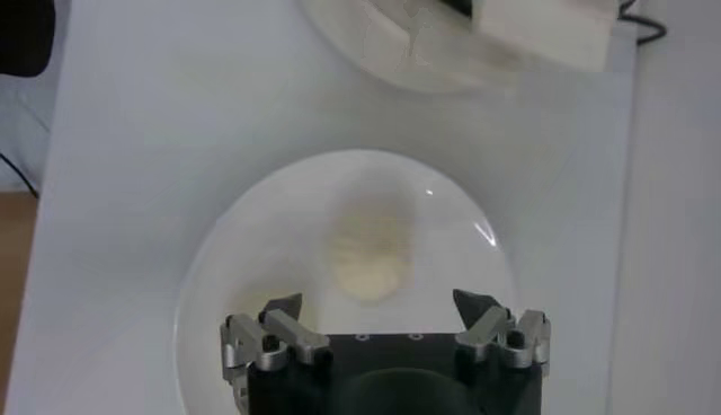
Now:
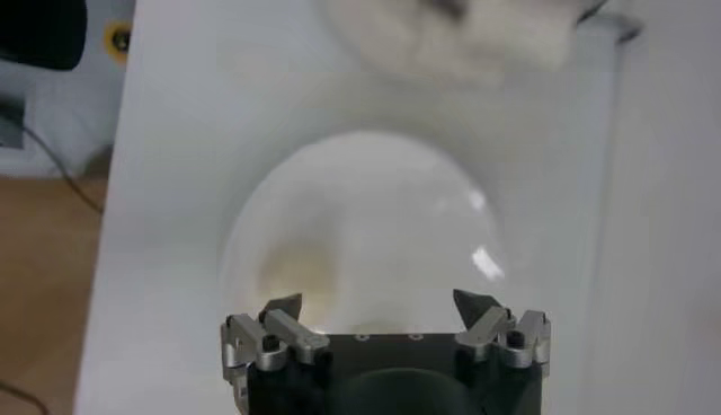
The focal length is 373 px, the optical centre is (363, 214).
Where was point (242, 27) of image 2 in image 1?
[205, 26]
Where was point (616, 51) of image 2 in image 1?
[636, 55]
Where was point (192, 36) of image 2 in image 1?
[142, 36]
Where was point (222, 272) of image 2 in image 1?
[177, 322]
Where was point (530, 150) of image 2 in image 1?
[541, 167]
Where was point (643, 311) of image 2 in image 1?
[675, 352]
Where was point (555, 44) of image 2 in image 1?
[593, 42]
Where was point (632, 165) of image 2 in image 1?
[656, 183]
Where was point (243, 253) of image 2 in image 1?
[204, 297]
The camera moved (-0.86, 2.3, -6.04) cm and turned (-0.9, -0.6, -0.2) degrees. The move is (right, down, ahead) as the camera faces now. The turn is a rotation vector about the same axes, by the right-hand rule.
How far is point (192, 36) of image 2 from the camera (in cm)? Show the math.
In image 1: (142, 36)
Lens distortion: small
Corrected for the turn = (142, 36) rotated by (0.9, 0.6, 0.2) degrees = (146, 29)
Shift in x = 146 - 192 = -46 px
Pixels from centre = 146 - 363 = -217 px
Depth = (focal length * move right - pixels from centre * move ahead) / shift = (373 * (-0.86) - (-217) * (-6.04)) / (-46) = (-320.78 - 1310.68) / (-46) = -1631.46 / (-46) = 35.5 cm
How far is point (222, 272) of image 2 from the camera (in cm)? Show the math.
In image 1: (177, 322)
Lens distortion: small
Corrected for the turn = (177, 322) rotated by (0.9, 0.6, 0.2) degrees = (182, 315)
Shift in y = 315 - 272 = 43 px
Pixels from centre = 315 - 214 = 101 px
Depth = (focal length * move down - pixels from centre * move ahead) / shift = (373 * 2.3 - 101 * (-6.04)) / 43 = (857.9 - (-610.04)) / 43 = 1467.94 / 43 = 34.1 cm
